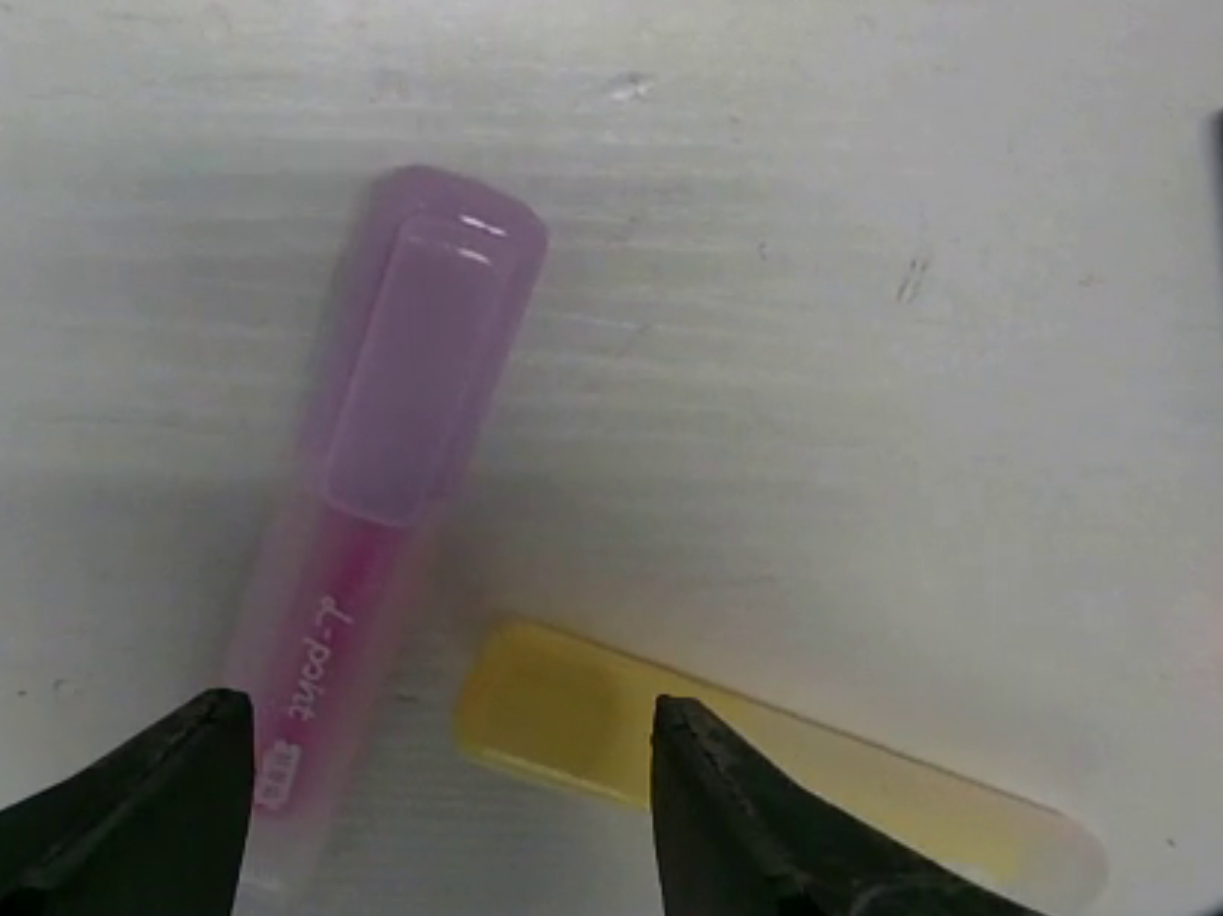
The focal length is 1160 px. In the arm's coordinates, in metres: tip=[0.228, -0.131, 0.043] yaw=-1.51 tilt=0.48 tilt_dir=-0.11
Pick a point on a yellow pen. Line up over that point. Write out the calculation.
Yellow pen: at (553, 704)
Going straight down, the gripper lands at: (436, 607)
Offset right in the image ≈ 0.017 m
Offset up in the image ≈ -0.013 m
Image right, in the arm's axes = (cos(yaw), sin(yaw)) = (cos(-1.51), sin(-1.51)) = (0.061, -0.998)
Image up, in the arm's axes = (-sin(yaw), cos(yaw)) = (0.998, 0.061)
Move = offset right · image right + offset up · image up = 0.017 · (0.061, -0.998) + (-0.013) · (0.998, 0.061) = (-0.012, -0.018) m
Goal = tip + move = (0.228, -0.131) + (-0.012, -0.018) = (0.216, -0.149) m
Distance to move = √((-0.012)² + (-0.018)²) = 0.022 m
Lined up already (within 0.02 m)? 0.022 ≥ 0.02, so no
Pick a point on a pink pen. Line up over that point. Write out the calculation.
Pink pen: at (441, 261)
Going straight down, the gripper lands at: (436, 607)
Offset right in the image ≈ 0.001 m
Offset up in the image ≈ 0.054 m
Image right, in the arm's axes = (cos(yaw), sin(yaw)) = (cos(-1.51), sin(-1.51)) = (0.061, -0.998)
Image up, in the arm's axes = (-sin(yaw), cos(yaw)) = (0.998, 0.061)
Move = offset right · image right + offset up · image up = 0.001 · (0.061, -0.998) + 0.054 · (0.998, 0.061) = (0.054, 0.002) m
Goal = tip + move = (0.228, -0.131) + (0.054, 0.002) = (0.282, -0.129) m
Distance to move = √(0.054² + 0.002²) = 0.054 m
Lined up already (within 0.02 m)? 0.054 ≥ 0.02, so no
